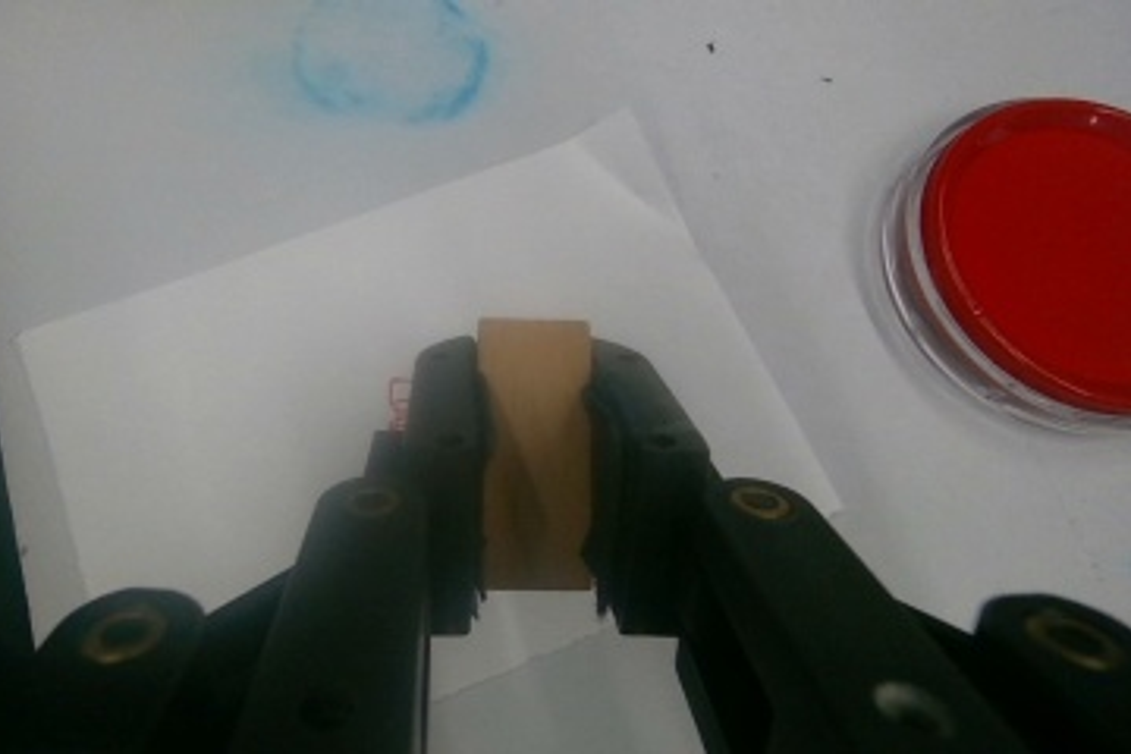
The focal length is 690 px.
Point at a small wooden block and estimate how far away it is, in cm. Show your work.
Position in the image: (532, 457)
Edges: (535, 322), (535, 589)
Apparent size = 589 - 322 = 267 px
True size ≈ 3.7 cm
Depth = focal length * true size / apparent size = 690 * 3.7 / 267 = 9.6 cm
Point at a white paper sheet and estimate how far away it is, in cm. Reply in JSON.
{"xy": [230, 409], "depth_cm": 14.5}
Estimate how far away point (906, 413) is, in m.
0.153
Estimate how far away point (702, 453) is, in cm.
7.6
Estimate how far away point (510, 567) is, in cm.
9.3
